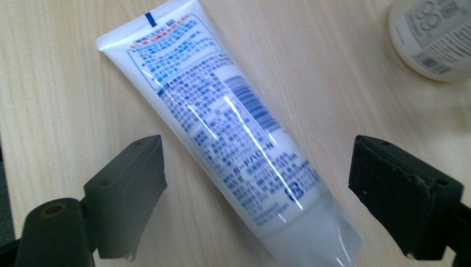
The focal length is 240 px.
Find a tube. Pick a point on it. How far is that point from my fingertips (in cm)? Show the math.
Where the fingertips would meet: at (254, 151), depth ≈ 11.2 cm
Tube: at (233, 134), depth ≈ 10.2 cm
Ahead = object depth - fingertip depth = 10.2 - 11.2 = -1.0 cm
Right of the fingertips ≈ -0.9 cm
Down from the fingertips ≈ -0.8 cm
Distance = sqrt(ahead^2 + right^2 + down^2) = sqrt((-1.0)^2 + (-0.9)^2 + (-0.8)^2) = 1.6 cm
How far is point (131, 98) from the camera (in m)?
0.14
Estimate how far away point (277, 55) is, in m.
0.15
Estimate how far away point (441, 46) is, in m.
0.12
